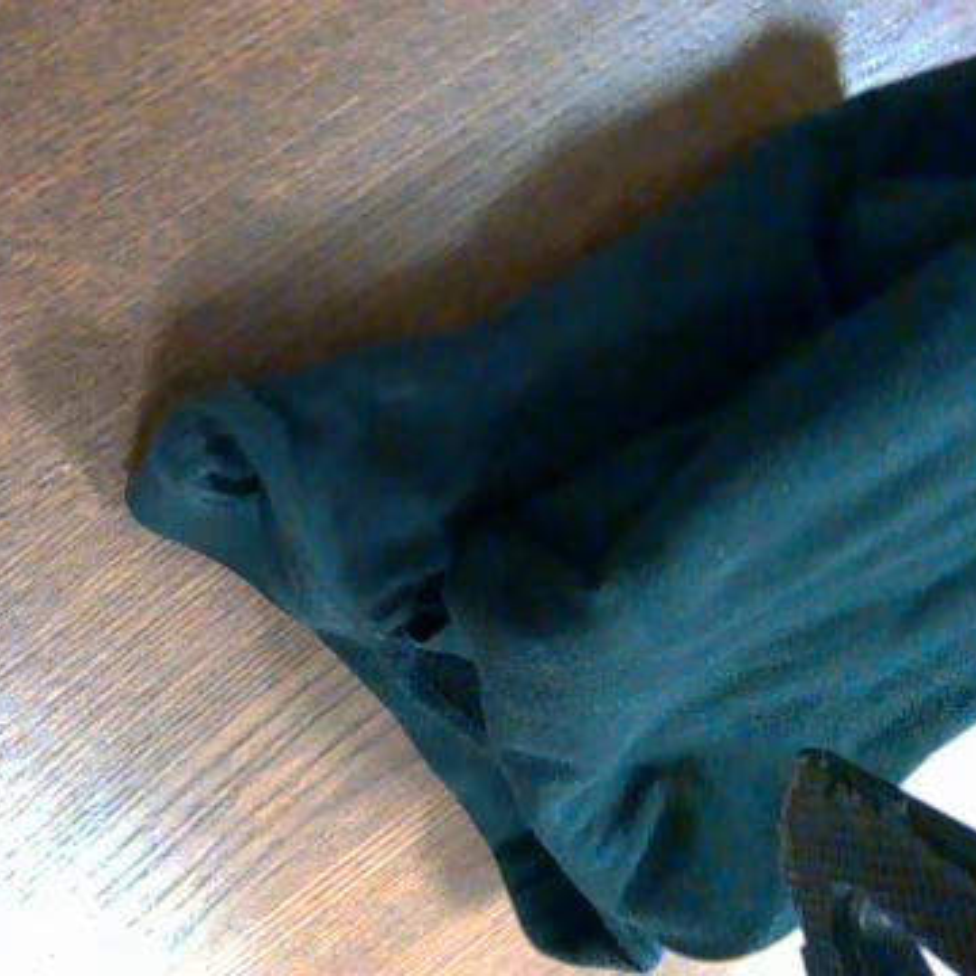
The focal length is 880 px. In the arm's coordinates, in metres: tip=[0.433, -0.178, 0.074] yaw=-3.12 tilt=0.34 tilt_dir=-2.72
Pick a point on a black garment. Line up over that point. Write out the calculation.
Black garment: at (703, 524)
Where the gripper would land: (231, 550)
Error right in the picture ≈ 0.071 m
Error up in the picture ≈ 0.011 m
Picture right, in the arm's axes = (cos(yaw), sin(yaw)) = (cos(-3.12), sin(-3.12)) = (-1.000, -0.022)
Picture up, in the arm's axes = (-sin(yaw), cos(yaw)) = (0.022, -1.000)
Move = error right × picture right + error up × picture up = 0.071 × (-1.000, -0.022) + 0.011 × (0.022, -1.000) = (-0.071, -0.013) m
Goal = tip + move = (0.433, -0.178) + (-0.071, -0.013) = (0.362, -0.191) m
Length of the move = √((-0.071)² + (-0.013)²) = 0.072 m
Lined up before the move (within 0.02 m)? 0.072 ≥ 0.02, so no
